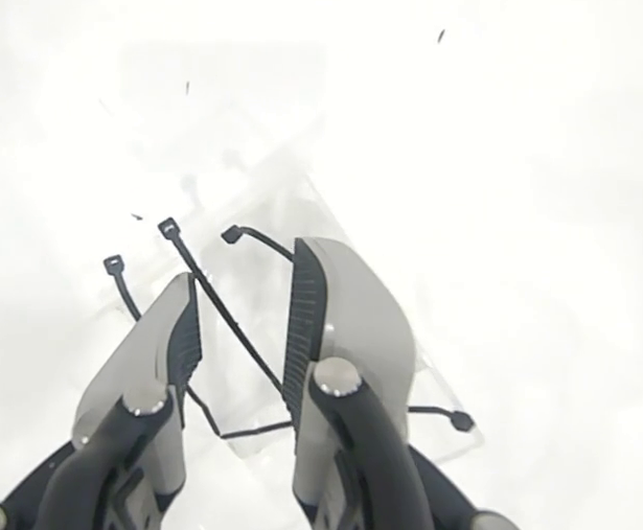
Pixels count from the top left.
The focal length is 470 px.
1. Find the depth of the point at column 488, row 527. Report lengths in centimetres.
7 centimeters.
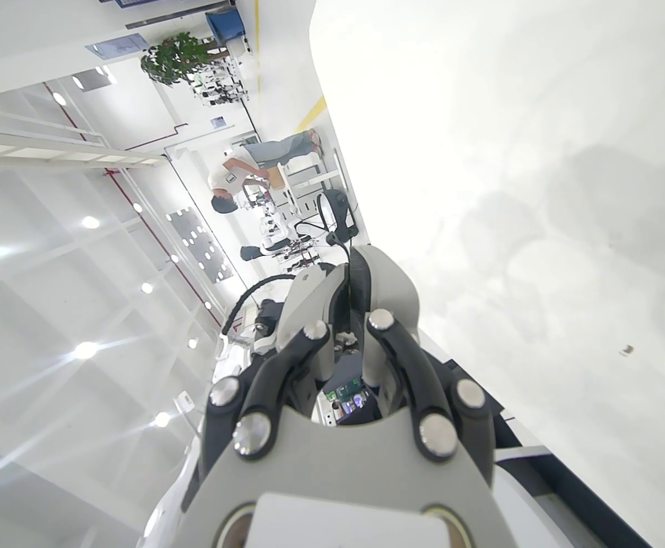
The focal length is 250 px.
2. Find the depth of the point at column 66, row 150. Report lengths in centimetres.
418 centimeters.
